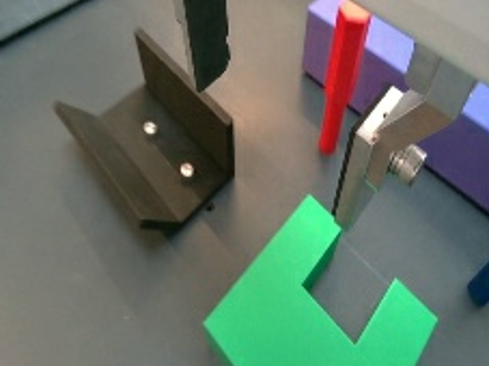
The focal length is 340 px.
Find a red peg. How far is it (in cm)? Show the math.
Position in the image: (341, 80)
Endpoints: (327, 75), (354, 80)
Span in pixels = sqrt((354 - 327)**2 + (80 - 75)**2) = 27 px
Real span ~ 2.0 cm
Depth = focal length * real span / span in pixels = 340 * 2.0 / 27 = 25.2 cm
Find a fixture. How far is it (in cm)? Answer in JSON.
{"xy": [147, 145], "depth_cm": 28.8}
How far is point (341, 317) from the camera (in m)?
0.231
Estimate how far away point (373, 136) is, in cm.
10.9
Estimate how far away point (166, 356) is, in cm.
21.7
